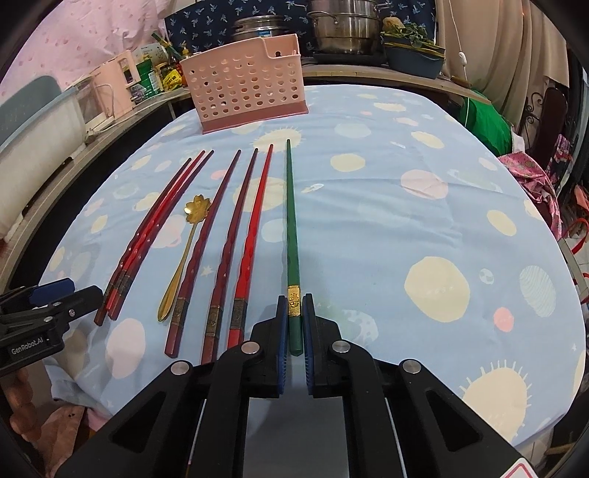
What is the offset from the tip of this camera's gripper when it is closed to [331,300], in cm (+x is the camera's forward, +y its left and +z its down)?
(-0.1, -1.9, -0.6)

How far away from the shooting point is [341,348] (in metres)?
0.071

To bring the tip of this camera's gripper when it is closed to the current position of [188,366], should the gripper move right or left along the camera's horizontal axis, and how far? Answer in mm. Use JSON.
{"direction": "left", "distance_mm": 36}

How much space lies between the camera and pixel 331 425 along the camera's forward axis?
8.4 centimetres

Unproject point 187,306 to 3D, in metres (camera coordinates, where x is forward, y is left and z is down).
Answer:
(0.135, 0.071, 0.039)

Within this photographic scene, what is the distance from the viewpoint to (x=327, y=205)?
178mm

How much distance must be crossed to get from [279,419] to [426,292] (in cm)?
10.9

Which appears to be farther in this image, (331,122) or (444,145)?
(331,122)

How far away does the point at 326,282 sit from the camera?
0.136 m

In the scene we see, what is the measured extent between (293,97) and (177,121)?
0.344 meters

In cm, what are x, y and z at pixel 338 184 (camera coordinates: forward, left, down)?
(19.3, -3.7, -5.6)

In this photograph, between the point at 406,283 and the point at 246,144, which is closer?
the point at 406,283

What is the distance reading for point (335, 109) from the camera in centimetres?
32.6

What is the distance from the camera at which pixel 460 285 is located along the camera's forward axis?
0.118 m

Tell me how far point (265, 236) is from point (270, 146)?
0.143m

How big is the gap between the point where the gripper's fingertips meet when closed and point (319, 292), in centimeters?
1.6

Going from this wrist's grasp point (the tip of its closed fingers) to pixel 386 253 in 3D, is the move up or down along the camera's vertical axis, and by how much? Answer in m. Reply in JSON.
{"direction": "up", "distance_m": 0.033}

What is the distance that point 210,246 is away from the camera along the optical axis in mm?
167

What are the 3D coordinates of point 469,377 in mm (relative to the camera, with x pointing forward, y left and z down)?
(82, -96, 72)

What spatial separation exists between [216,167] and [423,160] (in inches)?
9.20

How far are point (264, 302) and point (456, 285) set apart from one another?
4.85 inches

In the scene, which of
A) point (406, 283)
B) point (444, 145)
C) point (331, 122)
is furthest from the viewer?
point (331, 122)

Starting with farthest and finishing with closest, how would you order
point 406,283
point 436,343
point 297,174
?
point 297,174 → point 406,283 → point 436,343

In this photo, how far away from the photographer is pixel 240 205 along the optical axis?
7.42 inches

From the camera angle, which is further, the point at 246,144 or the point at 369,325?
the point at 246,144

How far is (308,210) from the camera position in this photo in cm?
17.7

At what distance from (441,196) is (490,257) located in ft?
0.234
